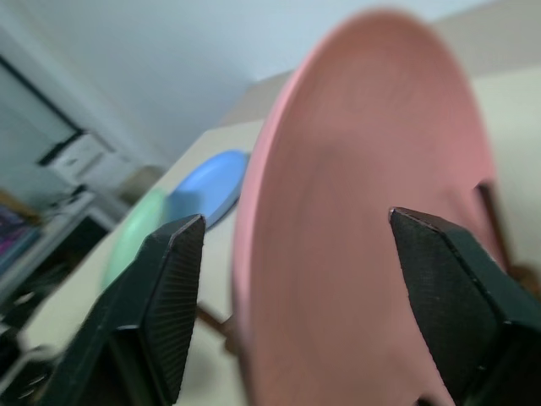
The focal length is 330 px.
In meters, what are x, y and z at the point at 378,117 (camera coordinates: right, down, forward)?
(0.051, -0.039, 0.152)

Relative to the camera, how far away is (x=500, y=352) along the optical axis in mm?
59

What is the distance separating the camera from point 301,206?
10.9 centimetres

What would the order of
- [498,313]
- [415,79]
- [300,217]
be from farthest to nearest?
[415,79], [300,217], [498,313]

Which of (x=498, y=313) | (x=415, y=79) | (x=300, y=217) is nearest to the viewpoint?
(x=498, y=313)

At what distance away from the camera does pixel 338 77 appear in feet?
0.387

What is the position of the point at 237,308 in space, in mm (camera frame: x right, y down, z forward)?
(-7, 26, 82)

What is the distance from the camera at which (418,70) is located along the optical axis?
0.154m

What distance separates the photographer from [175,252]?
7.5cm

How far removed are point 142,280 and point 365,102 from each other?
116 millimetres

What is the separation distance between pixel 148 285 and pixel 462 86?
18.3 centimetres

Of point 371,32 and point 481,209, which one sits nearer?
point 371,32

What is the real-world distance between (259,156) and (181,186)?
55.1cm

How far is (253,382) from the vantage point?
7.9 centimetres

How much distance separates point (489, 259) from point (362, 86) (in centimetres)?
8.8

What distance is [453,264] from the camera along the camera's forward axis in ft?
0.229

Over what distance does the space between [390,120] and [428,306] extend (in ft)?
0.339

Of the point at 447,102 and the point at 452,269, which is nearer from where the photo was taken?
the point at 452,269

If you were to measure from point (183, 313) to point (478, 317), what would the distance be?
0.061 metres

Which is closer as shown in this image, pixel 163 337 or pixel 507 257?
pixel 163 337

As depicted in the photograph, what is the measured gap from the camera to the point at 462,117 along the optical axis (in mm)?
179

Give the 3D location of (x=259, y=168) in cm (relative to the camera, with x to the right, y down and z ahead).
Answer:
(-0.2, -0.9, 8.8)

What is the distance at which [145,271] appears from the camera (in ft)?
0.221
